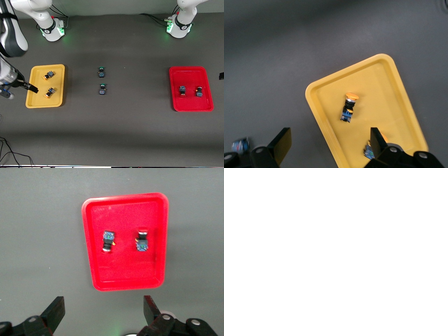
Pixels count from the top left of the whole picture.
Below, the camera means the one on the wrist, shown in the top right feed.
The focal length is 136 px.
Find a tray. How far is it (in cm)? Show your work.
Pixel: (318, 115)
Edges: (323, 135), (409, 100)
Size in pixels = sqrt((409 - 323)**2 + (135 - 100)**2) = 93 px
Real size ~ 26.6 cm
Depth = focal length * real size / size in pixels = 136 * 26.6 / 93 = 38.9 cm
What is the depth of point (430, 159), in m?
0.091
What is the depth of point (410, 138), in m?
0.413
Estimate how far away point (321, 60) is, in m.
0.407
